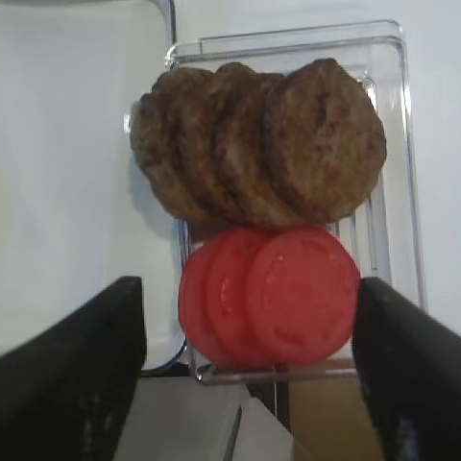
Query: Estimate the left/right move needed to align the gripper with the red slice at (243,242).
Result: 3 mm to the left
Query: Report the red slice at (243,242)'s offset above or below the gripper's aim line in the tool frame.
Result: 45 mm down
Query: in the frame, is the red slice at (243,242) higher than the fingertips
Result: yes
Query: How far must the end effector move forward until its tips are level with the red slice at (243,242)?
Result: 140 mm
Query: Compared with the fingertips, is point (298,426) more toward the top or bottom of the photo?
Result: bottom
